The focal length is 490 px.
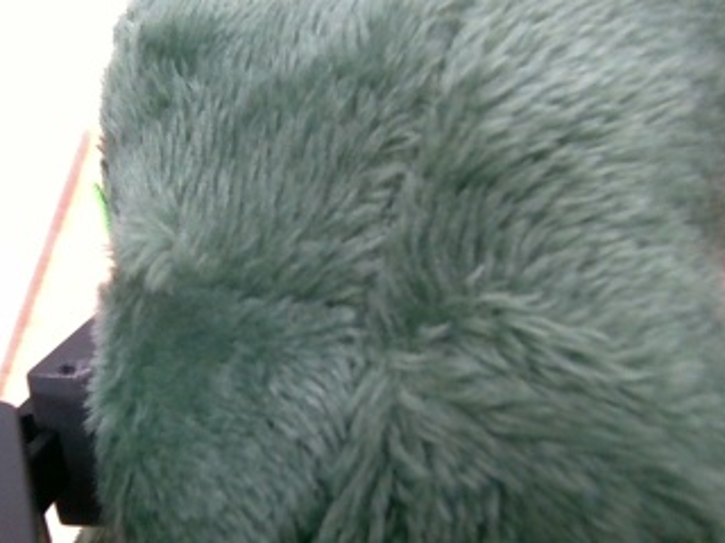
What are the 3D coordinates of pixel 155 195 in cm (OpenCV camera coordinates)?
(-2.7, -1.0, 6.3)

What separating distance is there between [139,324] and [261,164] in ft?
0.083

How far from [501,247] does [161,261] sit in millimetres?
41

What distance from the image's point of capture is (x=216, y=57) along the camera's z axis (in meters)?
0.060

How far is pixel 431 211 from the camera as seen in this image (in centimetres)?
5.5

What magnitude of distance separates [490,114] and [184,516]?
5.7cm

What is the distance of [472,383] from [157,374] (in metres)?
0.037

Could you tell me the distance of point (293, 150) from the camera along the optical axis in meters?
0.057

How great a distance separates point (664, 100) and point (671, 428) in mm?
33

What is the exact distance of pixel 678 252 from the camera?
0.168 feet

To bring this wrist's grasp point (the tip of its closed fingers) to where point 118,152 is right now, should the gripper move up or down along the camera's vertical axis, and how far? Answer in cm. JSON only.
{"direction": "up", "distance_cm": 2.3}

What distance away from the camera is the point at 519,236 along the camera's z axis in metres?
0.053

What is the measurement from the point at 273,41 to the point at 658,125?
0.141ft

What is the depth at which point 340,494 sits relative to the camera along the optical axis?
0.054 m

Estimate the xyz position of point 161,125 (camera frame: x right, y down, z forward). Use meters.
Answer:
(-0.026, -0.019, 0.063)

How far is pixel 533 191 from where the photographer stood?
0.171 feet

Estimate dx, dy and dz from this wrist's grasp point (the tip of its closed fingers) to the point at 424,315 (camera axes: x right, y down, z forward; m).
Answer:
(0.001, -0.002, -0.058)

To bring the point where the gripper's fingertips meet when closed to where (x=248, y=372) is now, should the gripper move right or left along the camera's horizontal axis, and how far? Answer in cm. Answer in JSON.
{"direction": "left", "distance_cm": 2.0}

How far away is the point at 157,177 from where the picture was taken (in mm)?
63

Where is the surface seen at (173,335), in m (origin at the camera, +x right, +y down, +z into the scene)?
(-0.023, 0.008, 0.060)

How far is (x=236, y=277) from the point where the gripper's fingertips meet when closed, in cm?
5.8

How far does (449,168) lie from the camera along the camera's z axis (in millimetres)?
54
